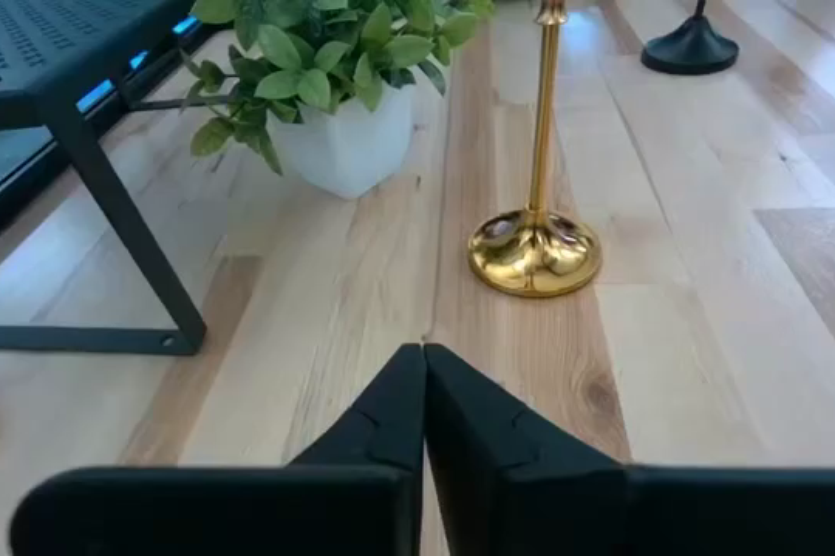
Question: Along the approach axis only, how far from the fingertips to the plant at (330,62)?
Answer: The approach depth from the fingertips to the plant at (330,62) is about 0.164 m.

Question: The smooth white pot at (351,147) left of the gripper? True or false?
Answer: true

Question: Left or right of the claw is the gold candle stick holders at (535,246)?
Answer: With the gripper as reference, the gold candle stick holders at (535,246) sit to the right.

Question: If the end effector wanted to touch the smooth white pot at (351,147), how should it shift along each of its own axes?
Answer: The hand-frame displacement from the fingertips to the smooth white pot at (351,147) is 0.028 m to the left, 0.029 m up and 0.216 m forward.

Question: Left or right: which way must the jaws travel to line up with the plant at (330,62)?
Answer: The plant at (330,62) is positioned to the gripper's left.

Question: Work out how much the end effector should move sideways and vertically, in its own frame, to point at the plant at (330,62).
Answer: To center the plant at (330,62) on the tool axis, the gripper moves 0.034 m to the left and 0.073 m up.

